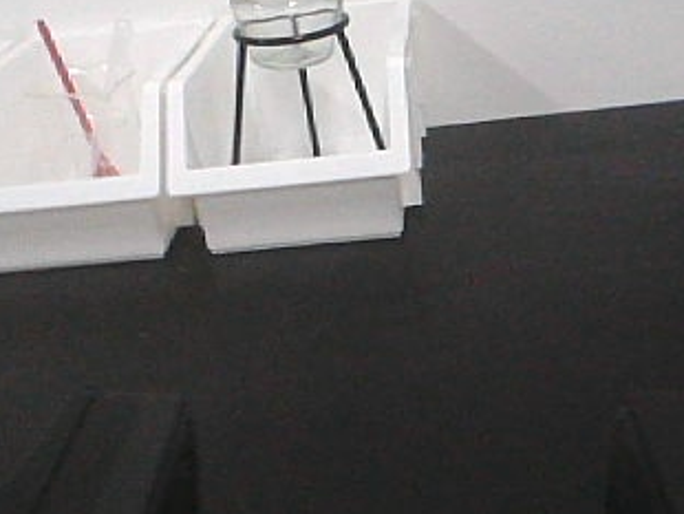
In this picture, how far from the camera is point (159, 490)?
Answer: About 4.1 inches.
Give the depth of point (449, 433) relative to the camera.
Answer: About 20.4 inches.
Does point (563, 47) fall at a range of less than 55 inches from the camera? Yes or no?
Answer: Yes.
